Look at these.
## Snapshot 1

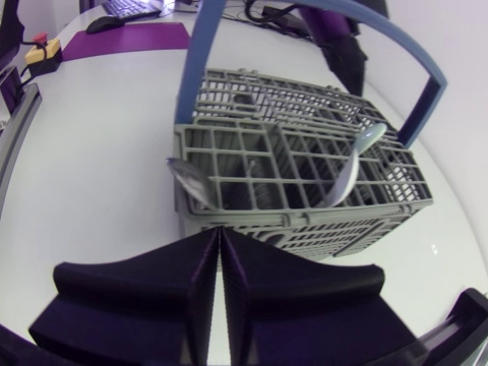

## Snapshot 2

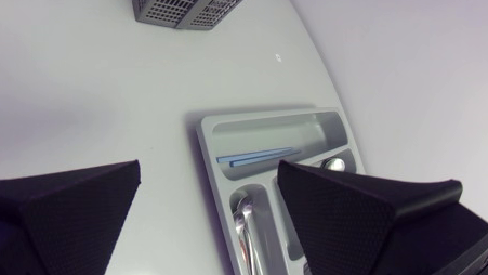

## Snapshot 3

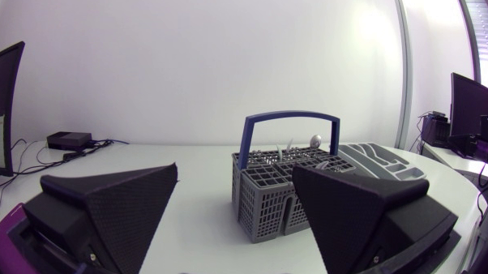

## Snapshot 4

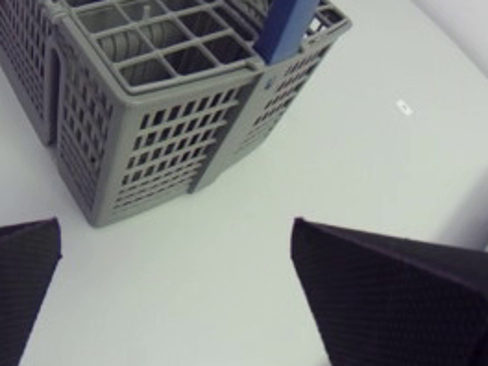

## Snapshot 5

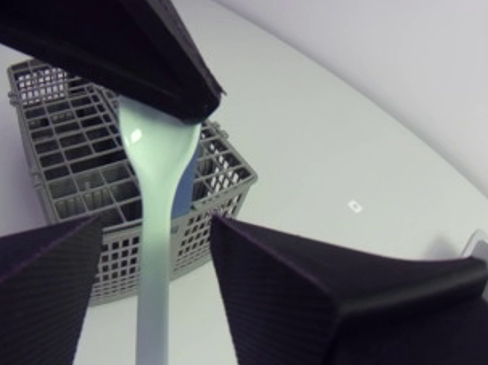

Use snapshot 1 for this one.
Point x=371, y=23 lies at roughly 101 millimeters from the camera.
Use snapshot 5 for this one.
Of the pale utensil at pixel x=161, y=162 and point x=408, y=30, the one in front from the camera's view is the pale utensil at pixel x=161, y=162.
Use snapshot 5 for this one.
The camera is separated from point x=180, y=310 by 309 millimeters.
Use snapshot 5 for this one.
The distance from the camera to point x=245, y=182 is 262 millimeters.
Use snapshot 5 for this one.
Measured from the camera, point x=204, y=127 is 292 millimeters away.
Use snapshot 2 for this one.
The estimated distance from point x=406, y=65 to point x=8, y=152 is 812 millimeters.
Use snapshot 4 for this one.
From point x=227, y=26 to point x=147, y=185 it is 91 millimeters.
